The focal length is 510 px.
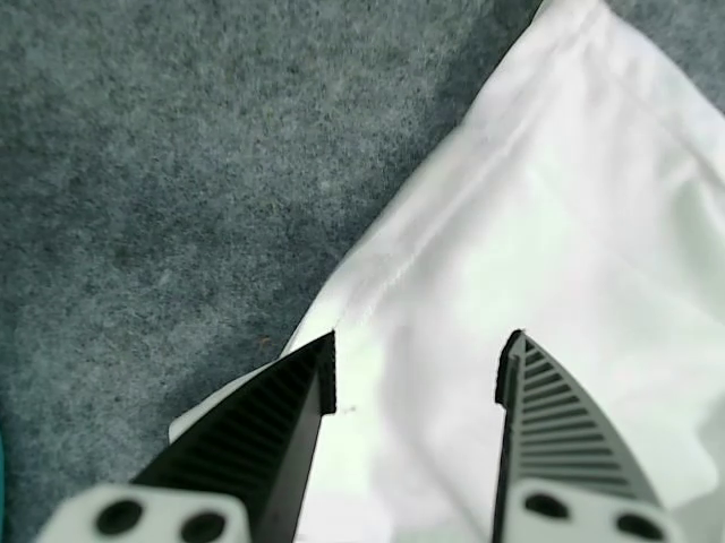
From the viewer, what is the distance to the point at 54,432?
7.62 inches

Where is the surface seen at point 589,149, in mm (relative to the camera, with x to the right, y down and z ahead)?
(81, -43, 182)

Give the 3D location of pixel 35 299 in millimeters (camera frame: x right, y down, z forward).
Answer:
(-119, 10, 188)

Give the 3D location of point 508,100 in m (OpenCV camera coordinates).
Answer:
(0.051, -0.060, 0.180)

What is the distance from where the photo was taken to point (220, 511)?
0.235ft

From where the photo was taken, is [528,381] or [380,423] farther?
[380,423]

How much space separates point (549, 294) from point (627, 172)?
5.1 cm

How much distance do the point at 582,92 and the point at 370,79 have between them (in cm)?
7.4

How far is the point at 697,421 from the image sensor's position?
0.629 feet

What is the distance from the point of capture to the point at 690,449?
7.57 inches

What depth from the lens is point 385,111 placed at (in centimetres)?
18.1

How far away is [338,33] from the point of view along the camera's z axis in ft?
0.58

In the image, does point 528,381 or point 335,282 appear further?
point 335,282

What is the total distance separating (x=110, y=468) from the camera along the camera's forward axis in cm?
19.5

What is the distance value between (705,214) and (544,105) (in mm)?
70

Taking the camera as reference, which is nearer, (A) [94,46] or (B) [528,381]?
(B) [528,381]

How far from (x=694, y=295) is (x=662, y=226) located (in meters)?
0.03

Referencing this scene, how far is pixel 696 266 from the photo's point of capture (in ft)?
0.61

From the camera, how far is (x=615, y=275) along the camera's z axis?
18.7 cm

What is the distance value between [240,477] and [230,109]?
13.5 centimetres

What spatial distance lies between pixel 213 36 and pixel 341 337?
0.12 meters
